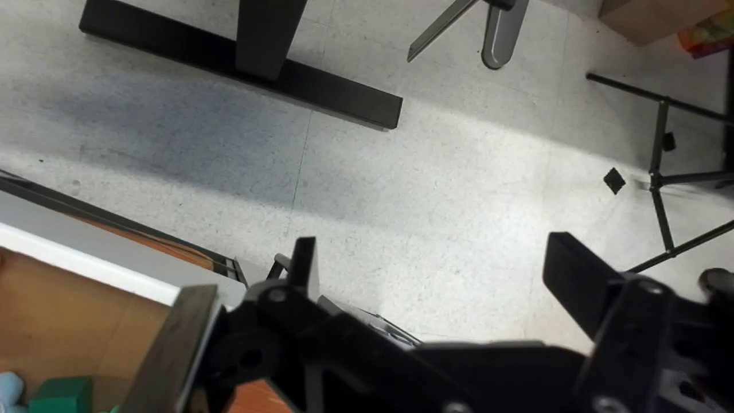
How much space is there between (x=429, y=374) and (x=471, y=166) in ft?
3.171

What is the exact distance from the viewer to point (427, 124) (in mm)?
971

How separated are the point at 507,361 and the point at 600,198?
118.9cm

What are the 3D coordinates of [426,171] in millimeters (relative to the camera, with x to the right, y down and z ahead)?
(140, -80, 967)

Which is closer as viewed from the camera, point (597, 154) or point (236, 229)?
point (236, 229)

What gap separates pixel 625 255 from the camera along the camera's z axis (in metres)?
1.135

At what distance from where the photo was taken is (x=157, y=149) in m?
0.796

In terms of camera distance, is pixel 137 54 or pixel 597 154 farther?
pixel 597 154

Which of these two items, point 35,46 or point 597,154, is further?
point 597,154

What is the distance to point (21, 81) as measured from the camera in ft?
2.406

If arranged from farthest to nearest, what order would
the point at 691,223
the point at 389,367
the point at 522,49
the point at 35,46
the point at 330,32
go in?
1. the point at 691,223
2. the point at 522,49
3. the point at 330,32
4. the point at 35,46
5. the point at 389,367

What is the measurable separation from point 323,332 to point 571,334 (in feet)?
3.783

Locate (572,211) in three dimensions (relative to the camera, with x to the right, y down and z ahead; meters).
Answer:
(0.534, 0.014, 1.087)

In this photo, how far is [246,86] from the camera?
846 mm

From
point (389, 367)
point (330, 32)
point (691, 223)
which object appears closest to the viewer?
point (389, 367)

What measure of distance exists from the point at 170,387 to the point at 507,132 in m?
1.053

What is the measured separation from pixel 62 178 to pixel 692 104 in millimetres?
1605

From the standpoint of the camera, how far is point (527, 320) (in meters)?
1.031

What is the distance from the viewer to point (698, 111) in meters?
1.182

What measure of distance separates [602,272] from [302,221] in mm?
777

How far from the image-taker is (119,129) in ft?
2.549

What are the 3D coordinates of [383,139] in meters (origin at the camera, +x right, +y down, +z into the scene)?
(0.039, -0.151, 0.938)

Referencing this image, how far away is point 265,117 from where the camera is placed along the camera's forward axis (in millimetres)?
860
